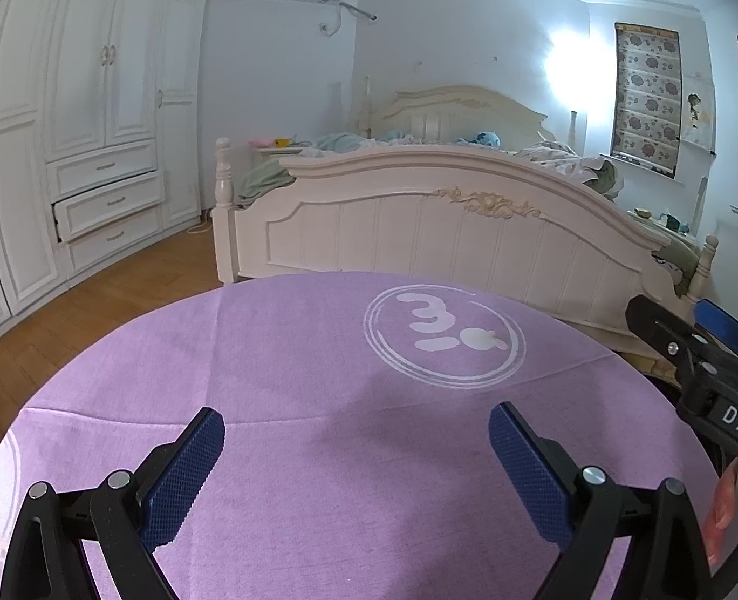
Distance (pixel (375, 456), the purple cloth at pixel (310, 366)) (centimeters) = 8.9
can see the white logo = Yes.
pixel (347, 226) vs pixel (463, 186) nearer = pixel (463, 186)
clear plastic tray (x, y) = Clear plastic tray not found.
